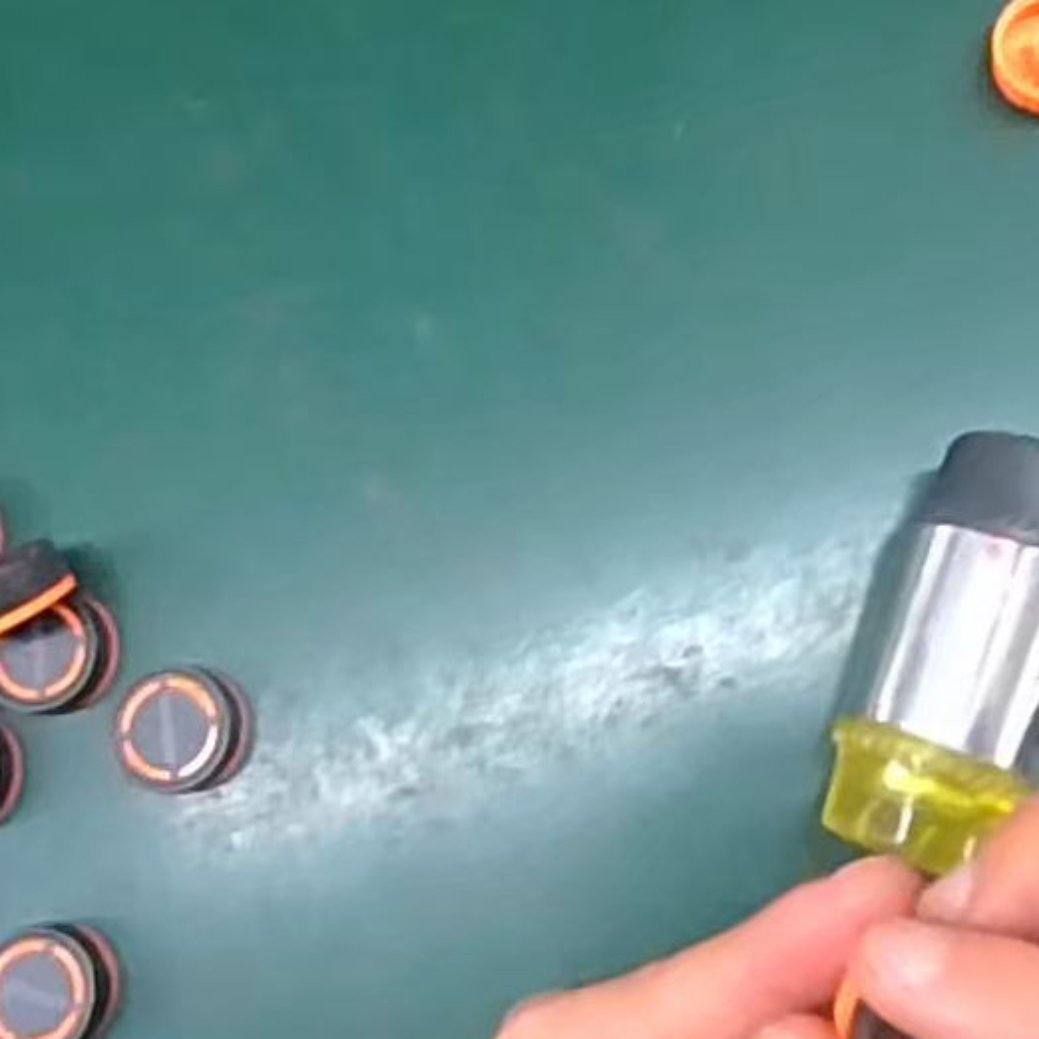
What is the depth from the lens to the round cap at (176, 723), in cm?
27.9
